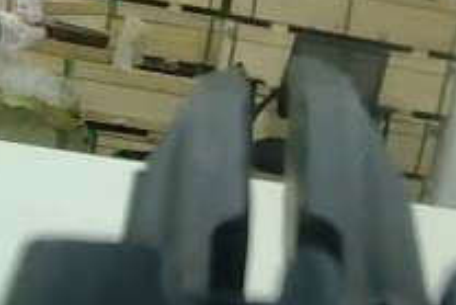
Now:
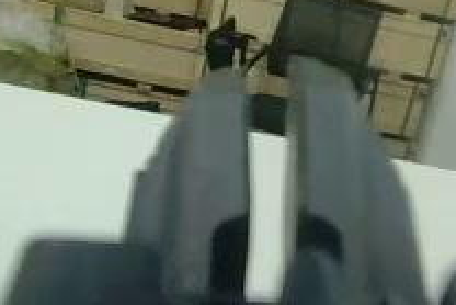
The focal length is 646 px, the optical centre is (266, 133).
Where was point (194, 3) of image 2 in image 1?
[201, 50]
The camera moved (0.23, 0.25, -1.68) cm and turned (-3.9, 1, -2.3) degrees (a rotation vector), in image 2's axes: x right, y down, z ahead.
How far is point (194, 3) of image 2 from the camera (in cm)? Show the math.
Match in image 1: (201, 50)
Lens distortion: small
Without the rotation = (201, 50) rotated by (3.9, -1, 2.3) degrees = (193, 2)
Parallax in x = 193 - 194 = -1 px, too small to triangulate
Depth by eye ≈ 321.5 cm
